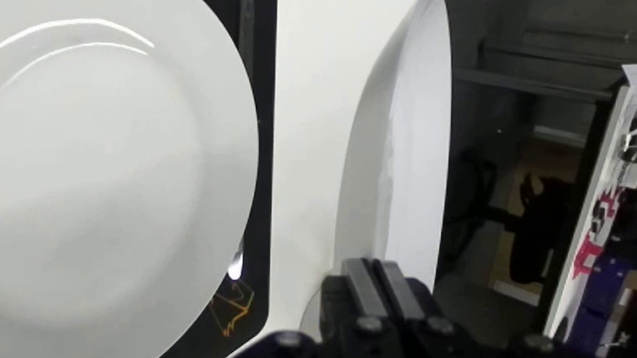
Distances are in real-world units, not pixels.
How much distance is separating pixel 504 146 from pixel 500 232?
1.718ft

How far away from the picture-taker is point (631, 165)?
2.089 metres

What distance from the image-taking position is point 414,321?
0.442ft

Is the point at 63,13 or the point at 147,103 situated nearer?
the point at 63,13

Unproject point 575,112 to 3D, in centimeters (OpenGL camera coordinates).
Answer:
(152.4, 39.0, -368.3)

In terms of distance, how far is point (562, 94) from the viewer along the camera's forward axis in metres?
2.110

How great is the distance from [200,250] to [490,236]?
3378 millimetres

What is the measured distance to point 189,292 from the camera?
37.9 centimetres

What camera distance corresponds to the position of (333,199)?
0.553 m

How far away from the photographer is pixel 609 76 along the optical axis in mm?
2561

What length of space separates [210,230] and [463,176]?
281.2 cm

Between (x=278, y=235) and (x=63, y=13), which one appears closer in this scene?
(x=63, y=13)

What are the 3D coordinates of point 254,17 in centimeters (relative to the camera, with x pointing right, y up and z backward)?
(-4.4, 10.8, -39.4)

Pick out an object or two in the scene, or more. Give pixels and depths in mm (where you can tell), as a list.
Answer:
- tilted plate (410, 144)
- flat plate (61, 181): 293 mm

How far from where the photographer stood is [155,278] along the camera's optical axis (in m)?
0.363

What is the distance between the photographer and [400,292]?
150mm

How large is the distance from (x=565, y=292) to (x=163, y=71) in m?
2.170

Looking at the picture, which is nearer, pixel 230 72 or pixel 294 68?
pixel 230 72
